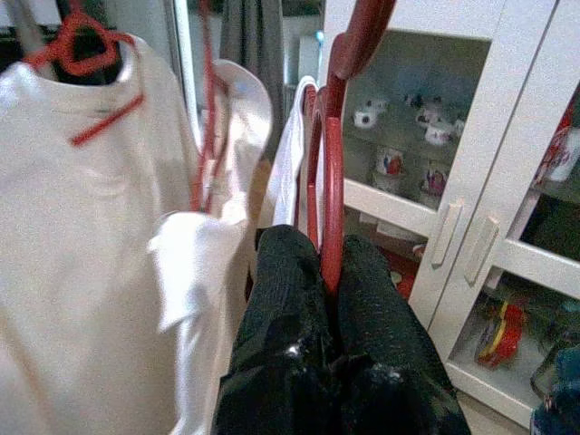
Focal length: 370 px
Pixel (383,149) sits 83.9 centimetres from the camera.
Pixel (366,223) is at a depth of 91.4 centimetres.
Pixel (366,223) lies at a distance from pixel (383,149) of about 18.6 centimetres.
Of pixel (308,263) and pixel (159,208), the lower depth value goes to pixel (308,263).
